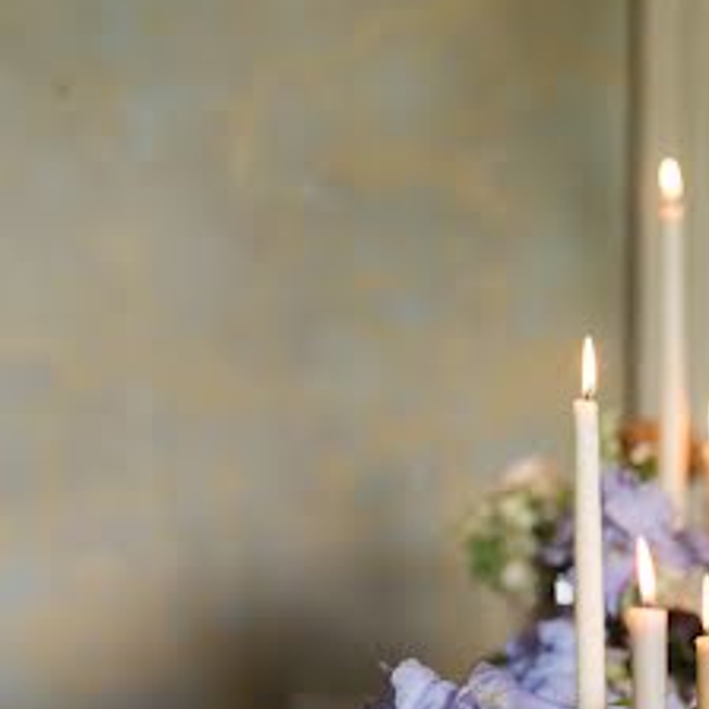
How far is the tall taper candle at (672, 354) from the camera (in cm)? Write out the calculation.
Edge pixels: (674, 157), (672, 501)
Real size ≈ 32.4 cm
Size in the image = sqrt((674 - 672)^2 + (501 - 157)^2) = 344 px
Focal length ≈ 4240 px
Distance = focal length * real size / size in the image = 4240 * 32.4 / 344 = 399.3 cm
